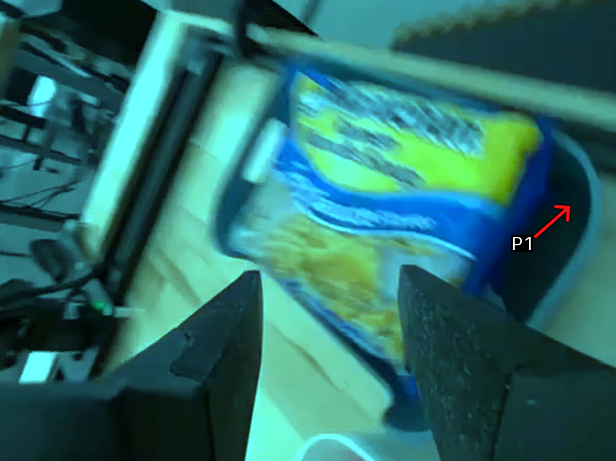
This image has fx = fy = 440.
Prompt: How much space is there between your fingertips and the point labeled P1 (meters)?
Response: roughly 0.151 meters

